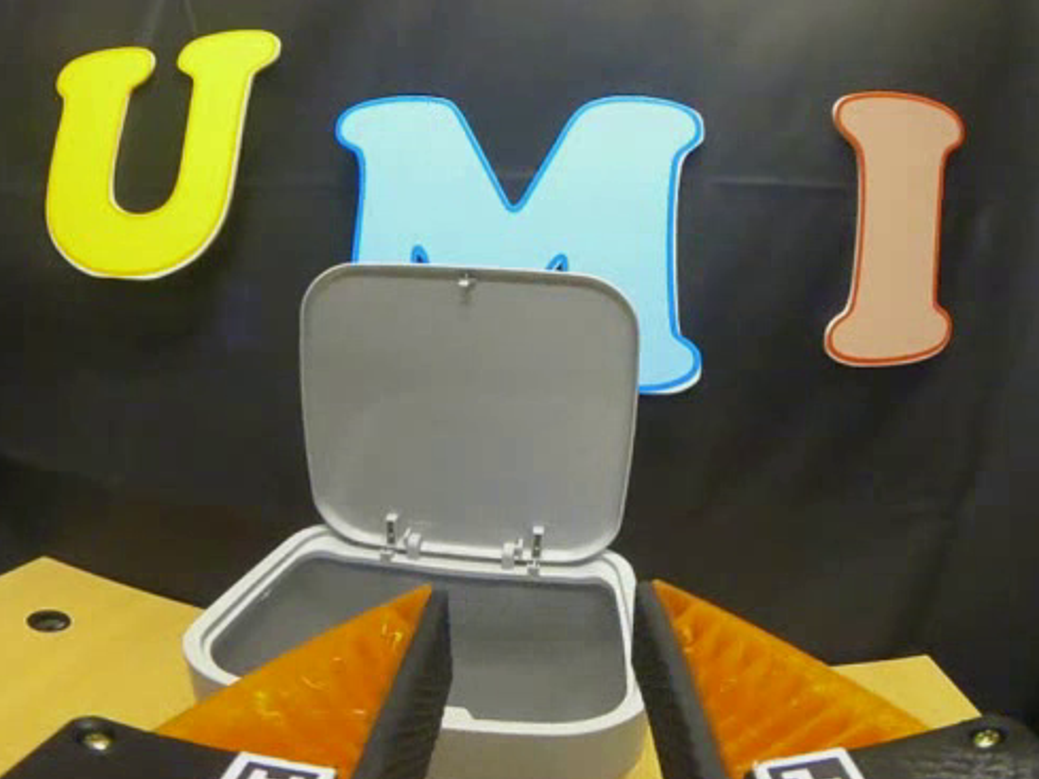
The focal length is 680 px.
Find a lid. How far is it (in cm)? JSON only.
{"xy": [462, 361], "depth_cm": 34.9}
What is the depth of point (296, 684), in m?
0.10
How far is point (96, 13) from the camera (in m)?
0.61
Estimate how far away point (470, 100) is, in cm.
58.7
